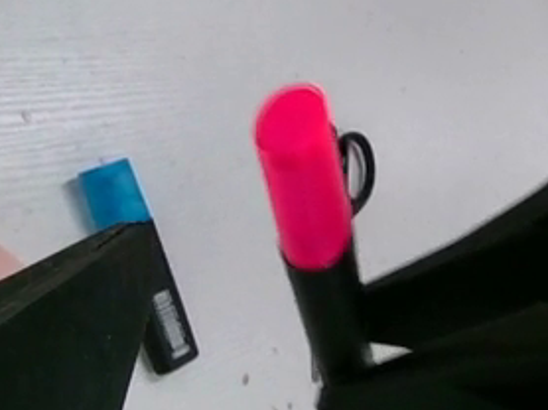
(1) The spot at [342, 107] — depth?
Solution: 50.9 centimeters
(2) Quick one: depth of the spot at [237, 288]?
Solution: 43.4 centimeters
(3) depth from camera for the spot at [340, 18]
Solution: 52.4 centimeters
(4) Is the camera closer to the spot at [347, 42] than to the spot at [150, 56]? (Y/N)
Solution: N
